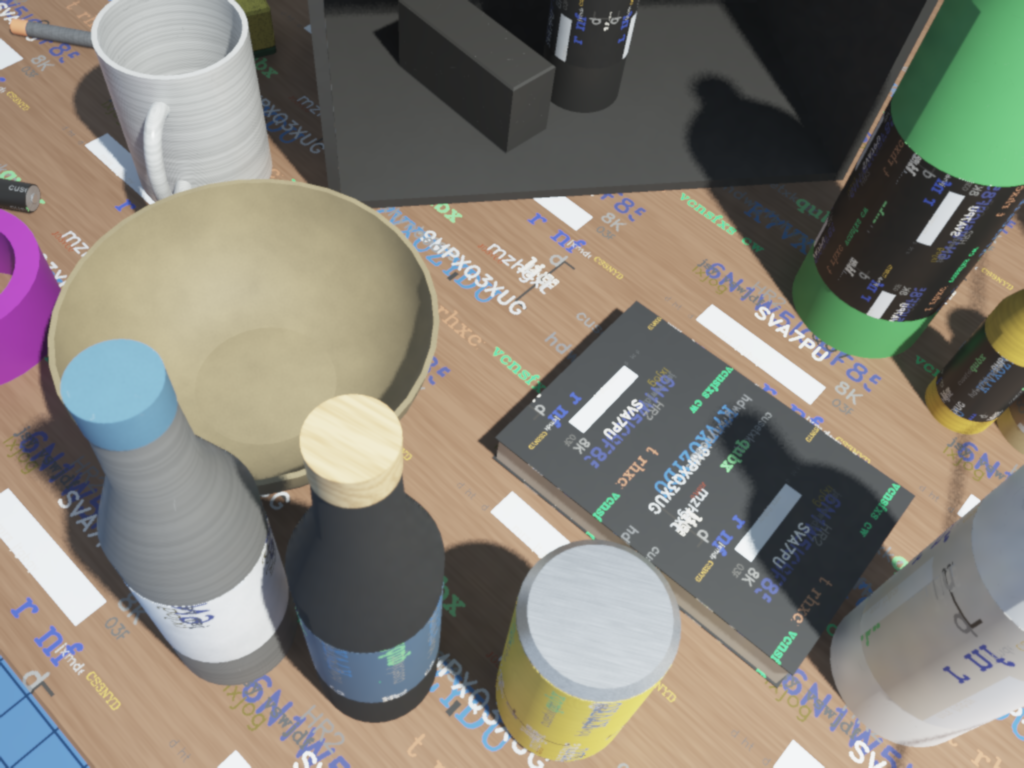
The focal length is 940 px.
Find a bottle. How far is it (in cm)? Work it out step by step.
Location: (180, 518)
Endpoints: (108, 559), (242, 463)
Span in pixels = √((242 − 108)² + (559 − 463)²) = 165 px
Physical span ≈ 5.8 cm
Distance from the camera = focal length × physical span ÷ span in pixels = 940 × 5.8 ÷ 165 = 33.0 cm
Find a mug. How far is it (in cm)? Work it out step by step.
Location: (188, 106)
Endpoints: (114, 105), (256, 76)
Span in pixels = √((256 − 114)² + (105 − 76)²) = 145 px
Physical span ≈ 8.4 cm
Distance from the camera = focal length × physical span ÷ span in pixels = 940 × 8.4 ÷ 145 = 54.5 cm
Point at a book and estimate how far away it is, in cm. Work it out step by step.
Location: (706, 486)
Endpoints: (566, 368), (848, 593)
Span in pixels = √((848 − 566)² + (593 − 368)²) = 361 px
Physical span ≈ 19.5 cm
Distance from the camera = focal length × physical span ÷ span in pixels = 940 × 19.5 ÷ 361 = 50.8 cm
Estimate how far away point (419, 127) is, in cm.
66.9
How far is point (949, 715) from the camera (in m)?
0.424
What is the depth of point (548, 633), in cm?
36.3
